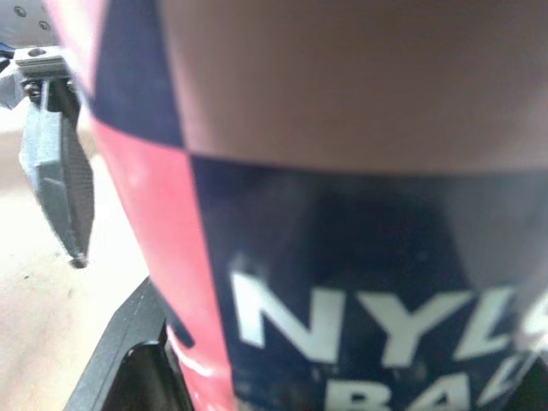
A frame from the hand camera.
Q: Tell me the distance from the viewpoint to the spot at pixel (x=432, y=214). Use centimeters.
A: 5.5 centimeters
Q: The spot at pixel (x=337, y=278) is how far from the camera (centimeters)?
A: 6.1 centimeters
Q: What's the spatial distance between the spot at pixel (x=58, y=195) and the spot at pixel (x=432, y=214) (centimeters)?
A: 9.6 centimeters
Q: At what distance from the camera does the spot at pixel (x=413, y=318) appear (centimeters)?
A: 6.3 centimeters
Q: 4 centimeters — is the spot at pixel (x=161, y=195) closer than that to the camera?
A: no
